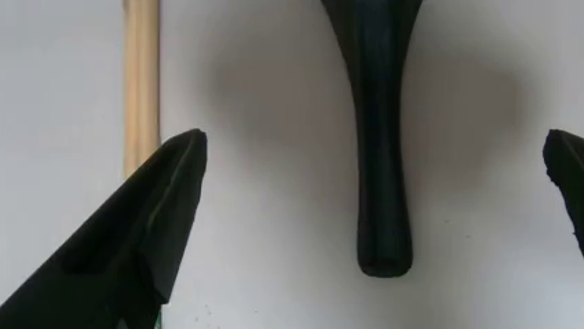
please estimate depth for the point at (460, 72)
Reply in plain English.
The depth of the point at (460, 72) is 17.2 centimetres.
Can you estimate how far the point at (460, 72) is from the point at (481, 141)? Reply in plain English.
The point at (460, 72) lies at a distance from the point at (481, 141) of about 2.9 centimetres.
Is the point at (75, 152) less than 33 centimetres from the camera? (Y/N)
Y.
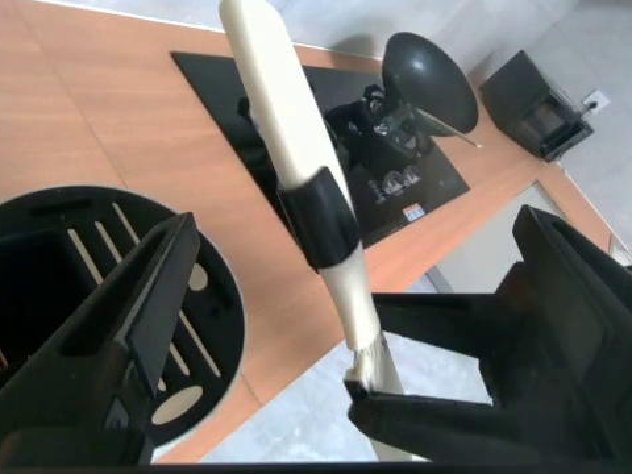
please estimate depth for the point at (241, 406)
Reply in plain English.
The depth of the point at (241, 406) is 41.1 centimetres.
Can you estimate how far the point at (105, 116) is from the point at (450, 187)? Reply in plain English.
The point at (105, 116) lies at a distance from the point at (450, 187) of about 76.5 centimetres.
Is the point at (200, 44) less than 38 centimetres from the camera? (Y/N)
N.
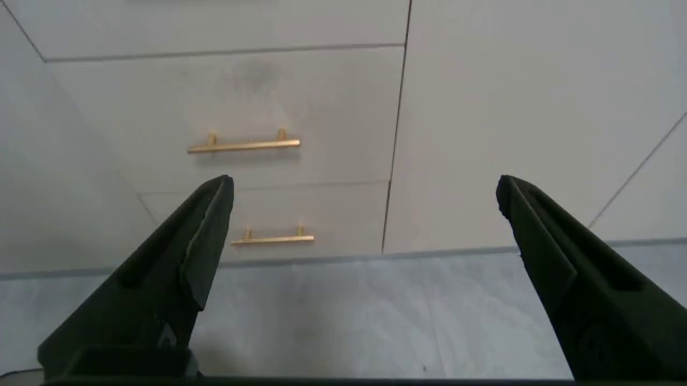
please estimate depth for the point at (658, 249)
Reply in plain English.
The depth of the point at (658, 249) is 84.7 centimetres.
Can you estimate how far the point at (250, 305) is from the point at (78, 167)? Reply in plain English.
The point at (250, 305) lies at a distance from the point at (78, 167) of about 42.9 centimetres.
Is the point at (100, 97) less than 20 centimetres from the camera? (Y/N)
N.
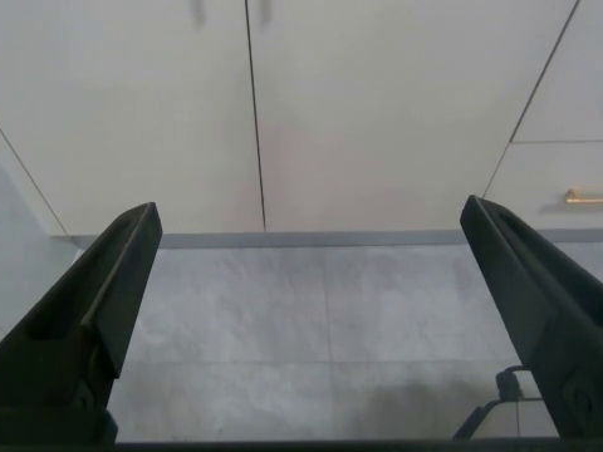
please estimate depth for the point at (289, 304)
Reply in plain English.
The depth of the point at (289, 304) is 90.4 centimetres.
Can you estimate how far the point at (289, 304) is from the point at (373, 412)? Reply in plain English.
The point at (289, 304) lies at a distance from the point at (373, 412) of about 27.9 centimetres.
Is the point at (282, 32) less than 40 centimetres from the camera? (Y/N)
N.
